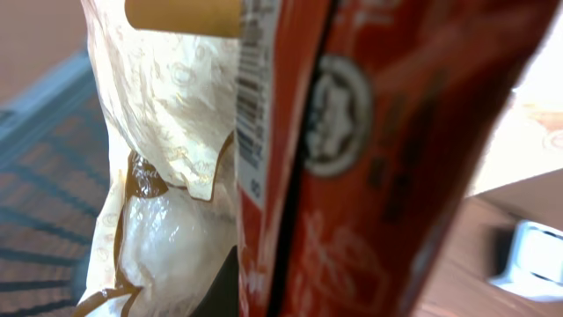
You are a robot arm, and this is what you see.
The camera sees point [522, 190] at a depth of 55.4 cm.
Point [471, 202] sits 61.4 cm from the camera.
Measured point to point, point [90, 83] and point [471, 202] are 70.5 cm apart.
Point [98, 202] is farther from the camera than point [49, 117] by 12.5 cm.
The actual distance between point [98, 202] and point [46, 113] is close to 16.6 cm.
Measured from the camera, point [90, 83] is 27.1 cm away.
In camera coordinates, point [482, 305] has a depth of 52.5 cm.
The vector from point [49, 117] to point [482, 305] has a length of 71.0 cm.
